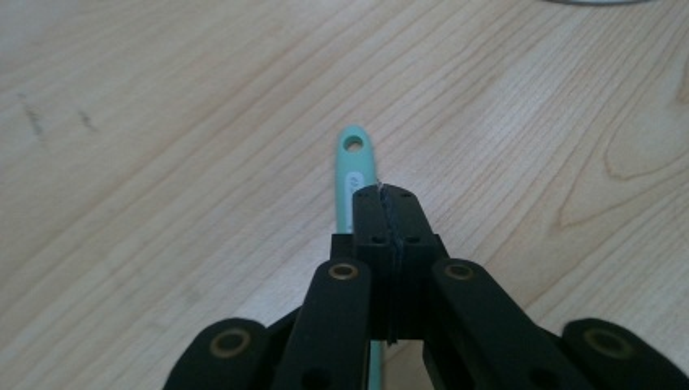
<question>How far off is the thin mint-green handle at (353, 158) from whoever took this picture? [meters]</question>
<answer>Around 0.135 metres</answer>
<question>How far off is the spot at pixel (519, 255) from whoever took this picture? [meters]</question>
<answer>Around 0.121 metres</answer>
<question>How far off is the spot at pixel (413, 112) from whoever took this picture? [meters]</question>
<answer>Around 0.144 metres</answer>
